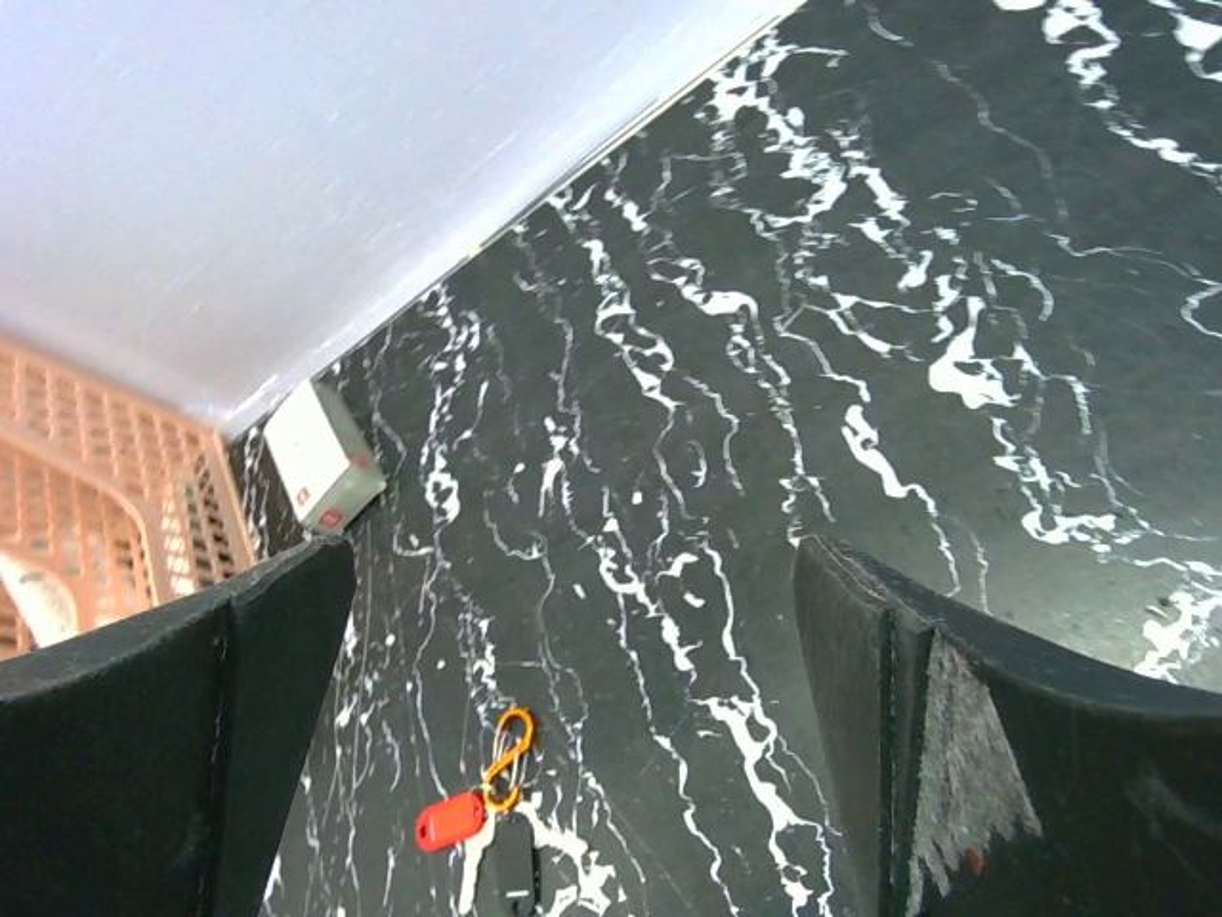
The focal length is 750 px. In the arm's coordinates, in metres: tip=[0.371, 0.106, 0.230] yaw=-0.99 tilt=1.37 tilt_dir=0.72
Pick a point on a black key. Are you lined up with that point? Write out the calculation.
Black key: at (508, 870)
Where the gripper would land if lowered vertically: (871, 688)
Gap right in the image ~ -0.189 m
Gap up in the image ~ -0.071 m
Image right, in the arm's axes = (cos(yaw), sin(yaw)) = (cos(-0.99), sin(-0.99)) = (0.549, -0.836)
Image up, in the arm's axes = (-sin(yaw), cos(yaw)) = (0.836, 0.549)
Move = gap right * image right + gap up * image up = -0.189 * (0.549, -0.836) + (-0.071) * (0.836, 0.549) = (-0.163, 0.119) m
Goal = tip + move = (0.371, 0.106) + (-0.163, 0.119) = (0.208, 0.225) m
Length of the move = sqrt((-0.163)**2 + 0.119**2) = 0.202 m
Lined up (within 0.02 m)? 0.202 >= 0.02, so no
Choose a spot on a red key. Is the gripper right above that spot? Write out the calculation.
Red key: at (449, 822)
Where the gripper would land if lowered vertically: (871, 688)
Gap right in the image ~ -0.228 m
Gap up in the image ~ -0.049 m
Image right, in the arm's axes = (cos(yaw), sin(yaw)) = (cos(-0.99), sin(-0.99)) = (0.549, -0.836)
Image up, in the arm's axes = (-sin(yaw), cos(yaw)) = (0.836, 0.549)
Move = gap right * image right + gap up * image up = -0.228 * (0.549, -0.836) + (-0.049) * (0.836, 0.549) = (-0.166, 0.164) m
Goal = tip + move = (0.371, 0.106) + (-0.166, 0.164) = (0.205, 0.270) m
Length of the move = sqrt((-0.166)**2 + 0.164**2) = 0.233 m
Lined up (within 0.02 m)? 0.233 >= 0.02, so no
